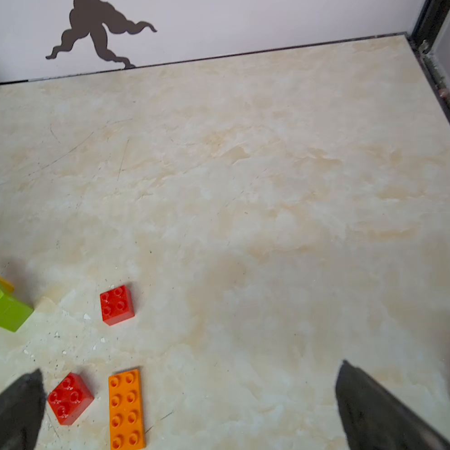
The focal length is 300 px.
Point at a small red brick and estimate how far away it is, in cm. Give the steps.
Location: (70, 397)
Opposite edges: (56, 387), (82, 412)
Size in the image = sqrt((82 - 56)^2 + (412 - 387)^2) = 36 px
Actual size: about 3.6 cm
Depth = focal length * actual size / size in the image = 300 * 3.6 / 36 = 30.0 cm
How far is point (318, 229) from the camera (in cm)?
37.2
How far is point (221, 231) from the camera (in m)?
0.40
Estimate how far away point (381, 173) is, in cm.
39.5
